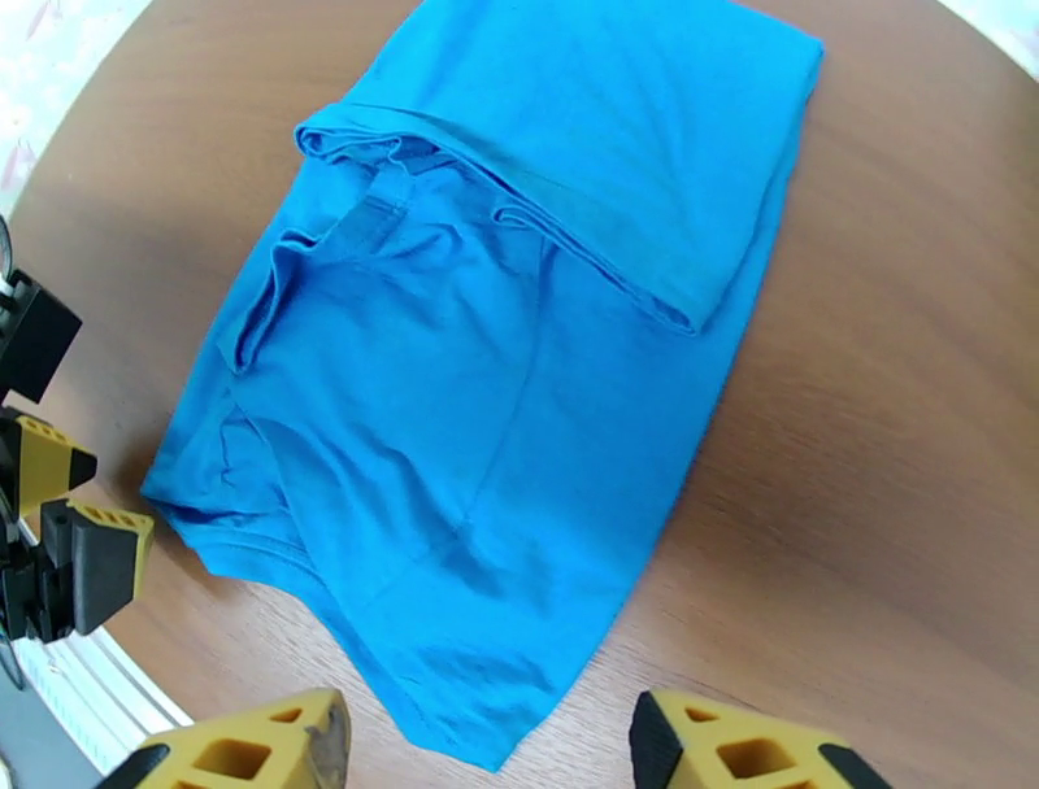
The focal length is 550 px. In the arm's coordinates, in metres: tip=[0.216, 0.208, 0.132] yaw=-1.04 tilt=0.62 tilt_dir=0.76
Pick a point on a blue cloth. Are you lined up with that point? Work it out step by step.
Blue cloth: at (438, 426)
Where the gripper would land if it went straight down: (562, 594)
Error right in the picture: about -0.049 m
Error up in the picture: about 0.067 m
Picture right, in the arm's axes = (cos(yaw), sin(yaw)) = (cos(-1.04), sin(-1.04)) = (0.506, -0.862)
Picture up, in the arm's axes = (-sin(yaw), cos(yaw)) = (0.862, 0.506)
Move = error right * picture right + error up * picture up = -0.049 * (0.506, -0.862) + 0.067 * (0.862, 0.506) = (0.033, 0.076) m
New position = tip + move = (0.216, 0.208) + (0.033, 0.076) = (0.249, 0.284) m
Distance to move = sqrt(0.033^2 + 0.076^2) = 0.083 m
Lined up (within 0.02 m)? 0.083 >= 0.02, so no
